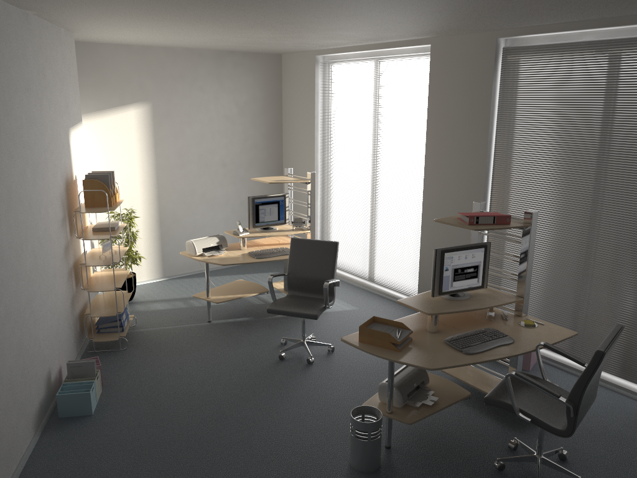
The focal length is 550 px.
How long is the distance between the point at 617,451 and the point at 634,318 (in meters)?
1.19

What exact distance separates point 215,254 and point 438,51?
10.3 feet

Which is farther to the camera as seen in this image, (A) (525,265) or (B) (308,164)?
(B) (308,164)

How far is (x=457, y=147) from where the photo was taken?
18.5 feet

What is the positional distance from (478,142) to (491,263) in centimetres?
122

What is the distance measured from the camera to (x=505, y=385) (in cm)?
364

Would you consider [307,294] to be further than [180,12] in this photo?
Yes

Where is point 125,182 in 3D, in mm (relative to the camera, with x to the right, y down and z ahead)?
(-2406, -704, 6894)

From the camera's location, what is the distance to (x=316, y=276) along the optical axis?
209 inches

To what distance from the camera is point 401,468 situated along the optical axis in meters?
3.65

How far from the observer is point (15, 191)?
3773mm

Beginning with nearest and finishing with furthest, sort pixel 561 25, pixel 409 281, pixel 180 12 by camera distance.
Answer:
pixel 180 12
pixel 561 25
pixel 409 281

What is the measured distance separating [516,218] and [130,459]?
329 centimetres

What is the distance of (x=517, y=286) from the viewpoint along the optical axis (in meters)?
4.30

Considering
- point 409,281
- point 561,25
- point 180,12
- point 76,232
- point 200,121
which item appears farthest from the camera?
point 200,121

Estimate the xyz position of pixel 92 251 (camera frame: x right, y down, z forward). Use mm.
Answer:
(-2262, 122, 5534)

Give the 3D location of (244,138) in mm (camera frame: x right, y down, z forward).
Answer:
(-1047, -1415, 7768)

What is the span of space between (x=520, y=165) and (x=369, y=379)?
242cm

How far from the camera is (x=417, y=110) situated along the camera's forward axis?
6228mm

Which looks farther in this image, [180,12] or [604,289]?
[604,289]

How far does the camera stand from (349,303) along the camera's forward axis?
261 inches

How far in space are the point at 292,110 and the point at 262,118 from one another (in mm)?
451

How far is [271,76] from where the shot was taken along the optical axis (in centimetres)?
783
